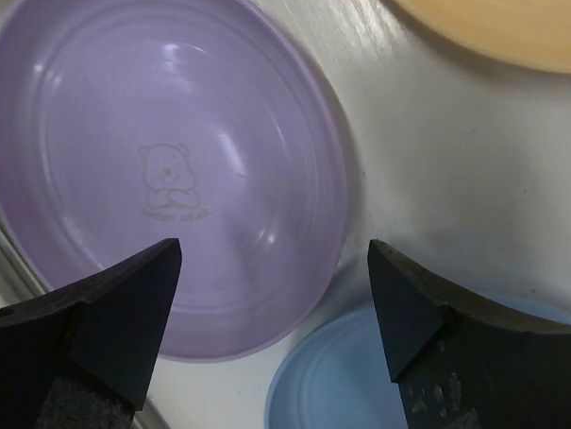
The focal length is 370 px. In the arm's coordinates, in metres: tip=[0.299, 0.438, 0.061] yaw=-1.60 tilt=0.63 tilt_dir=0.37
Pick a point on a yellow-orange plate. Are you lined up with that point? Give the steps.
Yellow-orange plate: pixel (520, 20)
Spot straight below the gripper: (298, 213)
Error right in the image ≈ 0.085 m
Error up in the image ≈ 0.085 m
Image right, in the arm's axes = (cos(yaw), sin(yaw)) = (cos(-1.60), sin(-1.60)) = (-0.029, -1.000)
Image up, in the arm's axes = (-sin(yaw), cos(yaw)) = (1.000, -0.029)
Move = error right * image right + error up * image up = 0.085 * (-0.029, -1.000) + 0.085 * (1.000, -0.029) = (0.083, -0.087) m
Goal = tip + move = (0.299, 0.438) + (0.083, -0.087) = (0.382, 0.351) m
Length of the move = sqrt(0.083^2 + (-0.087)^2) = 0.120 m
Lined up (within 0.02 m)? 0.120 >= 0.02, so no
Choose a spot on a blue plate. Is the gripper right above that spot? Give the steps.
Blue plate: pixel (331, 384)
Spot straight below the gripper: (298, 213)
Error right in the image ≈ 0.020 m
Error up in the image ≈ -0.102 m
Image right, in the arm's axes = (cos(yaw), sin(yaw)) = (cos(-1.60), sin(-1.60)) = (-0.029, -1.000)
Image up, in the arm's axes = (-sin(yaw), cos(yaw)) = (1.000, -0.029)
Move = error right * image right + error up * image up = 0.020 * (-0.029, -1.000) + (-0.102) * (1.000, -0.029) = (-0.103, -0.017) m
Goal = tip + move = (0.299, 0.438) + (-0.103, -0.017) = (0.196, 0.421) m
Length of the move = sqrt((-0.103)^2 + (-0.017)^2) = 0.104 m
Lined up (within 0.02 m)? 0.104 >= 0.02, so no
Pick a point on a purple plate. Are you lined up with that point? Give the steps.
Purple plate: pixel (151, 111)
Spot straight below the gripper: (298, 213)
Error right in the image ≈ -0.079 m
Error up in the image ≈ 0.050 m
Image right, in the arm's axes = (cos(yaw), sin(yaw)) = (cos(-1.60), sin(-1.60)) = (-0.029, -1.000)
Image up, in the arm's axes = (-sin(yaw), cos(yaw)) = (1.000, -0.029)
Move = error right * image right + error up * image up = -0.079 * (-0.029, -1.000) + 0.050 * (1.000, -0.029) = (0.052, 0.078) m
Goal = tip + move = (0.299, 0.438) + (0.052, 0.078) = (0.351, 0.516) m
Length of the move = sqrt(0.052^2 + 0.078^2) = 0.094 m
Lined up (within 0.02 m)? 0.094 >= 0.02, so no
